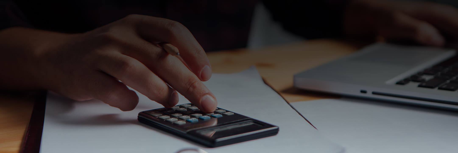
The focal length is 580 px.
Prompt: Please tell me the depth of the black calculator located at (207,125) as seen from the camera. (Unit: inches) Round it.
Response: 18 in.

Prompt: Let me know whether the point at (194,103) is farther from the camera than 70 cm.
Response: No.

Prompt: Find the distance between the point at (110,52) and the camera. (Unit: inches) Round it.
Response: 20 in.

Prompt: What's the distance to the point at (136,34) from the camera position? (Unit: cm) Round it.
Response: 53 cm.

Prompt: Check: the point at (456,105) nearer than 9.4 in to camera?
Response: No.

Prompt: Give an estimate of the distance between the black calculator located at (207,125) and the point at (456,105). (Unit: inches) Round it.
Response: 9 in.

